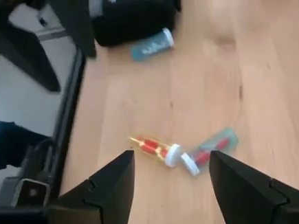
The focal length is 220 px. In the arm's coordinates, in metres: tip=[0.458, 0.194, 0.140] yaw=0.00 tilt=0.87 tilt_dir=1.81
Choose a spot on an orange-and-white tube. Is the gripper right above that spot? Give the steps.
Orange-and-white tube: at (152, 146)
Going straight down, the gripper lands at: (202, 203)
Offset right in the image ≈ -0.054 m
Offset up in the image ≈ 0.068 m
Image right, in the arm's axes = (cos(yaw), sin(yaw)) = (cos(0.00), sin(0.00)) = (1.000, 0.000)
Image up, in the arm's axes = (-sin(yaw), cos(yaw)) = (0.000, 1.000)
Move = offset right · image right + offset up · image up = -0.054 · (1.000, 0.000) + 0.068 · (0.000, 1.000) = (-0.054, 0.068) m
Goal = tip + move = (0.458, 0.194) + (-0.054, 0.068) = (0.404, 0.262) m
Distance to move = √((-0.054)² + 0.068²) = 0.087 m
Lined up (within 0.02 m)? 0.087 ≥ 0.02, so no
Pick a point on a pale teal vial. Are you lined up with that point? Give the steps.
Pale teal vial: at (152, 46)
Going straight down, the gripper lands at: (202, 203)
Offset right in the image ≈ -0.052 m
Offset up in the image ≈ 0.221 m
Image right, in the arm's axes = (cos(yaw), sin(yaw)) = (cos(0.00), sin(0.00)) = (1.000, 0.000)
Image up, in the arm's axes = (-sin(yaw), cos(yaw)) = (0.000, 1.000)
Move = offset right · image right + offset up · image up = -0.052 · (1.000, 0.000) + 0.221 · (0.000, 1.000) = (-0.052, 0.221) m
Goal = tip + move = (0.458, 0.194) + (-0.052, 0.221) = (0.406, 0.415) m
Distance to move = √((-0.052)² + 0.221²) = 0.227 m
Lined up (within 0.02 m)? 0.227 ≥ 0.02, so no
